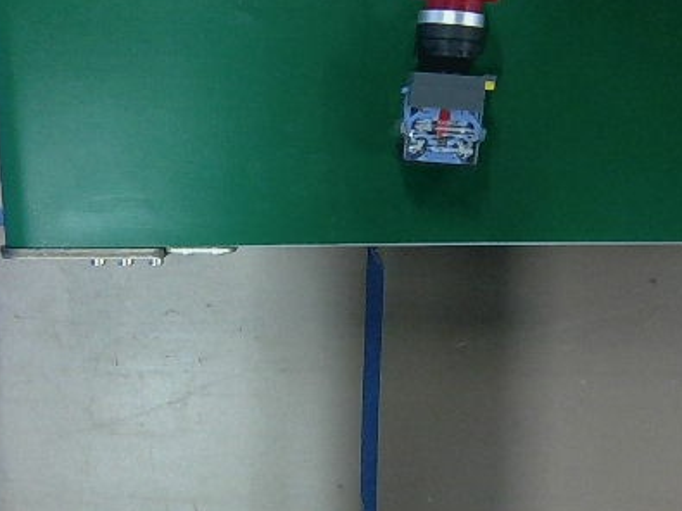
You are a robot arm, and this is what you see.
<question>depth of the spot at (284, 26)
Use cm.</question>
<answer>38.0</answer>
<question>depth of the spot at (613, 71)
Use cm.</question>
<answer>38.9</answer>
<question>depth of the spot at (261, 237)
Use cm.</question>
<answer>39.3</answer>
